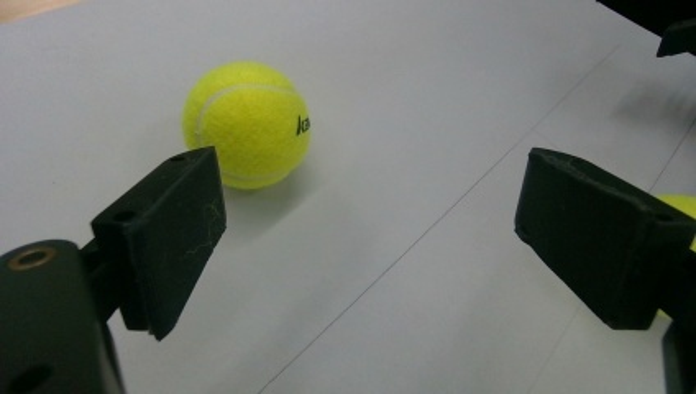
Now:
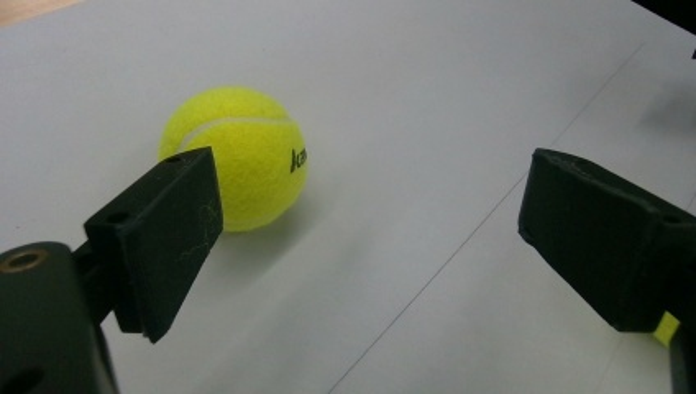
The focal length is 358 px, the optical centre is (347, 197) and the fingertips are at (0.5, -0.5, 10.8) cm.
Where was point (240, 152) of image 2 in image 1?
[254, 112]
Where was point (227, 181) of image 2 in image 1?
[243, 137]
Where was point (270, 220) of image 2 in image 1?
[278, 179]
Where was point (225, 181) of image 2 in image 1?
[241, 137]
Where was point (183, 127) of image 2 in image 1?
[206, 91]
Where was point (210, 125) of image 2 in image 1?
[230, 89]
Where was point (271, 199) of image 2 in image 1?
[280, 157]
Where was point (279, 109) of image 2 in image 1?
[288, 82]
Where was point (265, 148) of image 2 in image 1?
[275, 111]
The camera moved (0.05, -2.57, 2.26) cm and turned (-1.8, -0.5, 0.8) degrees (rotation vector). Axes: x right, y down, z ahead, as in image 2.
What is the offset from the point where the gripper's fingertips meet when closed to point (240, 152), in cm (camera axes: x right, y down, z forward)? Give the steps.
Match in image 1: (254, 112)
Lens distortion: small
Corrected for the turn = (254, 112) rotated by (1.8, 0.5, -0.8) degrees = (255, 102)
Shift in y = 102 − 152 = -50 px
Pixels from centre = 102 − 197 = -95 px
Depth = (focal length × move down − pixels from centre × move ahead) ÷ shift = (358 × (-2.57) − (-95) × 2.26) ÷ (-50) = (-920.06 − (-214.7)) ÷ (-50) = -705.36 ÷ (-50) = 14.1 cm
Right of the camera = (x − centre x) × depth ÷ focal length = (240 − 347) × 14.1 ÷ 358 = -4.2 cm
Down from the camera = (y − centre y) × depth ÷ focal length = (152 − 197) × 14.1 ÷ 358 = -1.8 cm
Offset = (right, down, depth) − fingertips = (-4.2, -1.8, 14.1) − (0.5, -0.5, 10.8) = (-4.7, -1.3, 3.3) cm
Between the fingers? no
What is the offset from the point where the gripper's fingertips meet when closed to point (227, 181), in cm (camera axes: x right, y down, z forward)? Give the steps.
Match in image 1: (243, 137)
Lens distortion: small
Corrected for the turn = (243, 137) rotated by (1.8, 0.5, -0.8) degrees = (245, 127)
Shift in y = 127 − 181 = -54 px
Pixels from centre = 127 − 197 = -70 px
Depth = (focal length × move down − pixels from centre × move ahead) ÷ shift = (358 × (-2.57) − (-70) × 2.26) ÷ (-54) = (-920.06 − (-158.2)) ÷ (-54) = -761.86 ÷ (-54) = 14.1 cm
Right of the camera = (x − centre x) × depth ÷ focal length = (227 − 347) × 14.1 ÷ 358 = -4.7 cm
Down from the camera = (y − centre y) × depth ÷ focal length = (181 − 197) × 14.1 ÷ 358 = -0.6 cm
Offset = (right, down, depth) − fingertips = (-4.7, -0.6, 14.1) − (0.5, -0.5, 10.8) = (-5.2, -0.1, 3.3) cm
Between the fingers? no
